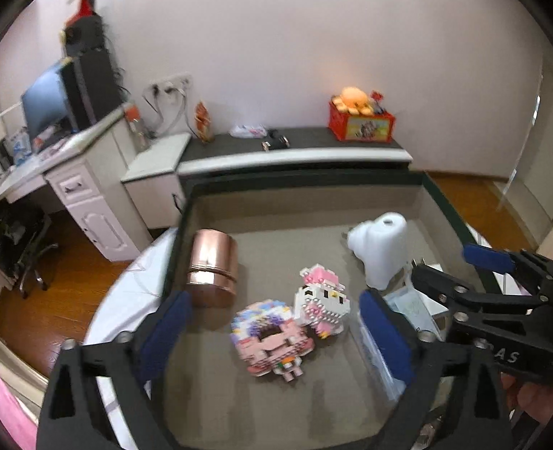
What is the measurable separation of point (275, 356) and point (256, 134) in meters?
1.130

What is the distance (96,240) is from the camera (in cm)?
90.5

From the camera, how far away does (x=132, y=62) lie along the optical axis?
749 millimetres

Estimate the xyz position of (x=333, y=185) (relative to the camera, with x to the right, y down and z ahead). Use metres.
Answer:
(0.062, -0.043, 0.233)

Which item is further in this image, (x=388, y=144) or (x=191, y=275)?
(x=388, y=144)

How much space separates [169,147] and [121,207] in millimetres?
402

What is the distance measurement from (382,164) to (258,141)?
0.639 meters

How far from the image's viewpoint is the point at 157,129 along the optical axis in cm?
107.2

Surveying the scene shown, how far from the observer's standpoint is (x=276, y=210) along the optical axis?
0.798ft

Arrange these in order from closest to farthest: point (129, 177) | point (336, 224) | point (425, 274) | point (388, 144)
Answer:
point (425, 274), point (336, 224), point (129, 177), point (388, 144)

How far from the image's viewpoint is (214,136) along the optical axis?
113.7cm

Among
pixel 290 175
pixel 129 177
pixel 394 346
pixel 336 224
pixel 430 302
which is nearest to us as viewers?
pixel 394 346

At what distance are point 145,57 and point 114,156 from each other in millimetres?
560

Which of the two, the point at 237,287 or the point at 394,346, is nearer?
the point at 394,346

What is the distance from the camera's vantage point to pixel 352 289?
0.190 m

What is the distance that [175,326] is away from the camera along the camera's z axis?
8.8 centimetres

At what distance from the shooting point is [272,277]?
0.666 feet

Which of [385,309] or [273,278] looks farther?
[273,278]

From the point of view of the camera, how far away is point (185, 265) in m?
0.169

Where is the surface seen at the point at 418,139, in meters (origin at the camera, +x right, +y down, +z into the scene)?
(1.052, -0.630, 1.307)

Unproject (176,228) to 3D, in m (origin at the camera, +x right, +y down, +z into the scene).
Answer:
(-0.085, 0.003, 0.175)

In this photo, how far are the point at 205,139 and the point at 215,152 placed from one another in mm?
150

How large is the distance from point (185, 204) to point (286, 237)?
0.109 meters
